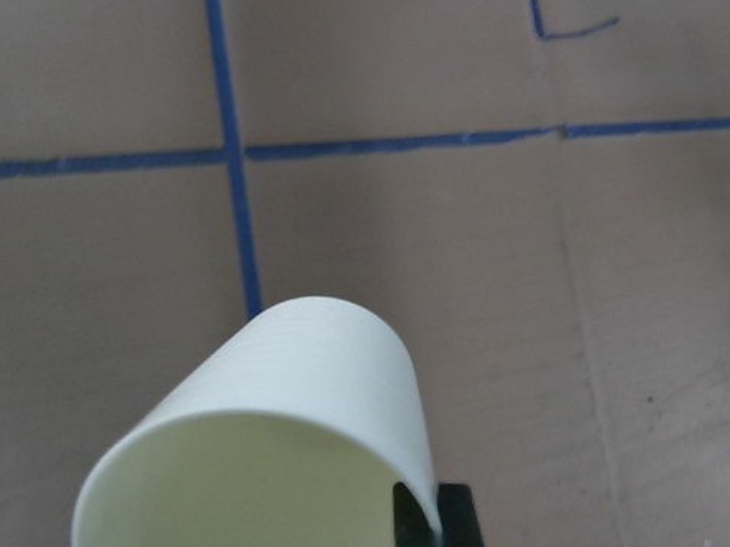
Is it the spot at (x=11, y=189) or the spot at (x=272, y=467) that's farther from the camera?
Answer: The spot at (x=11, y=189)
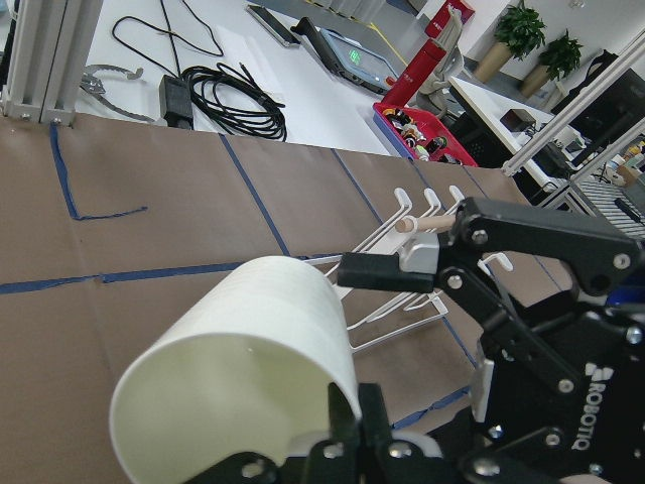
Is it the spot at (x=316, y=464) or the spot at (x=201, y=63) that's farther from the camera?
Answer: The spot at (x=201, y=63)
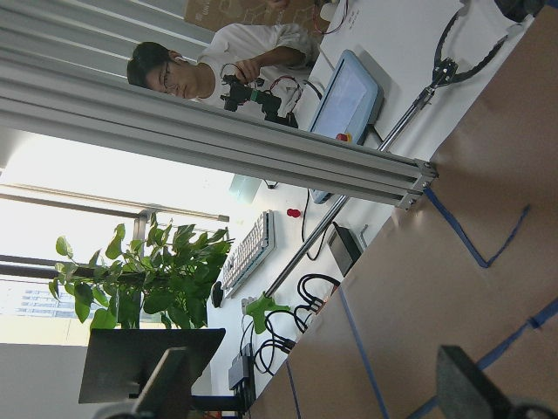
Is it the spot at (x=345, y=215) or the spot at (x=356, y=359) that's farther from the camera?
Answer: The spot at (x=345, y=215)
